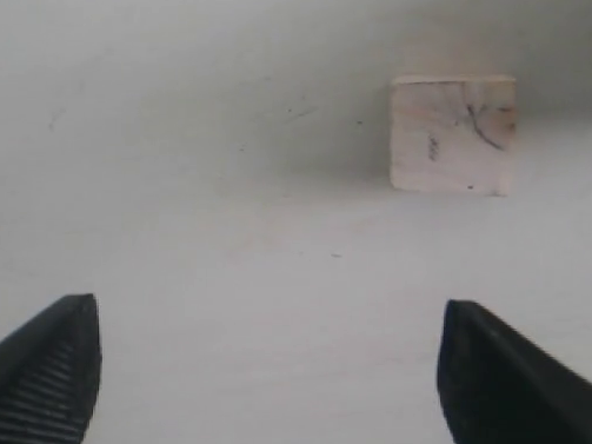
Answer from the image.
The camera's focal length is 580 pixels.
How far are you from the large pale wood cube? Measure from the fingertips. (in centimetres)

about 11.1 cm

